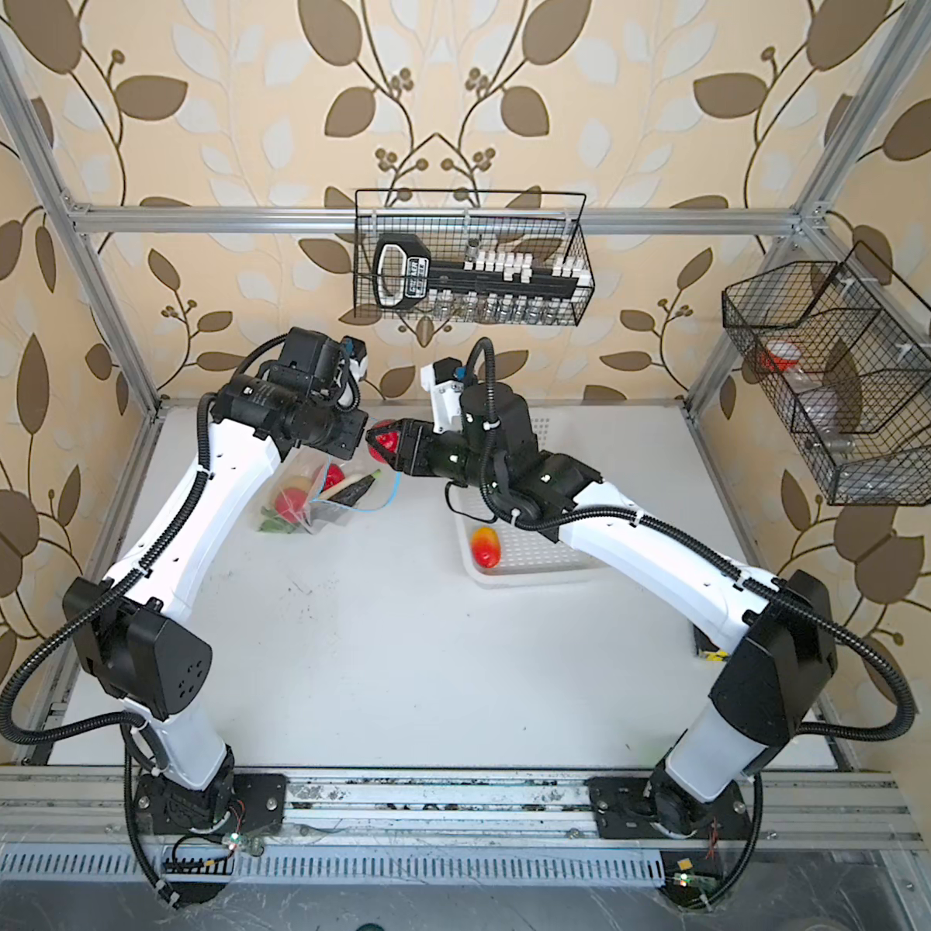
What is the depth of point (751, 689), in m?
0.45
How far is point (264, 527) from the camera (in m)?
1.00
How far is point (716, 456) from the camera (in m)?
1.19
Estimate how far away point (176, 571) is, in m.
0.46
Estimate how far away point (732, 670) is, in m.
0.45
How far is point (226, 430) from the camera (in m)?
0.53
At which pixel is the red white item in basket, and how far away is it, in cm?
(783, 354), 81.7 cm
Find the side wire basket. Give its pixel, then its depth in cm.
(839, 360), 82.0 cm
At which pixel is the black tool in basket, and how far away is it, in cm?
(487, 287), 84.4 cm
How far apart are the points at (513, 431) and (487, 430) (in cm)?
2.9
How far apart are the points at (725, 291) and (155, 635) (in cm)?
89.6
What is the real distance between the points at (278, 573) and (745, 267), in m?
0.98
